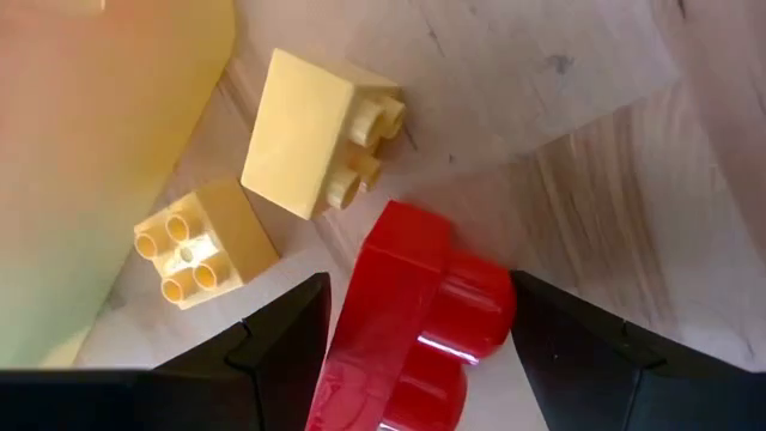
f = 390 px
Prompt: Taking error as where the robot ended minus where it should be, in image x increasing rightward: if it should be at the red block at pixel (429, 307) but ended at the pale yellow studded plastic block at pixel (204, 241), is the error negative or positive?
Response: Negative.

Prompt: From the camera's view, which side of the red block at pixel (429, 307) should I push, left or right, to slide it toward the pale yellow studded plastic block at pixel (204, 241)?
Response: Right.

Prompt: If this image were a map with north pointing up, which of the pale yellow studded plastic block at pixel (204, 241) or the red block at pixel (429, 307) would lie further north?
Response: The pale yellow studded plastic block.

